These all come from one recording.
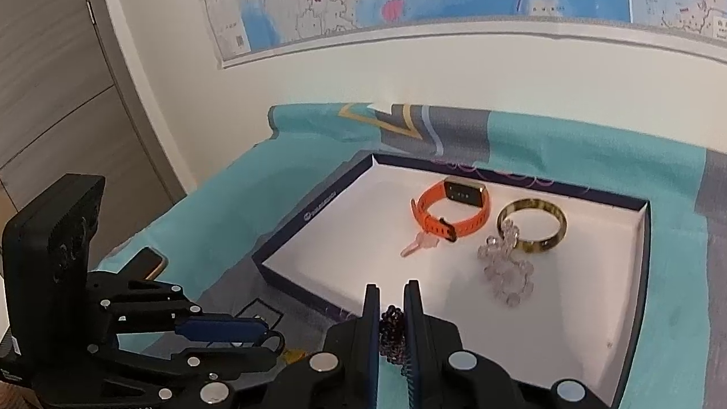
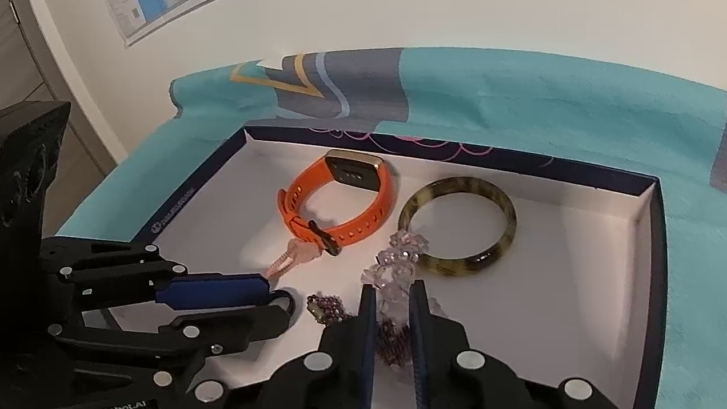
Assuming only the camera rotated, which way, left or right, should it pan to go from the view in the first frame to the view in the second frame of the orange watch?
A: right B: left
A
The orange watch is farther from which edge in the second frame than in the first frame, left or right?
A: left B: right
B
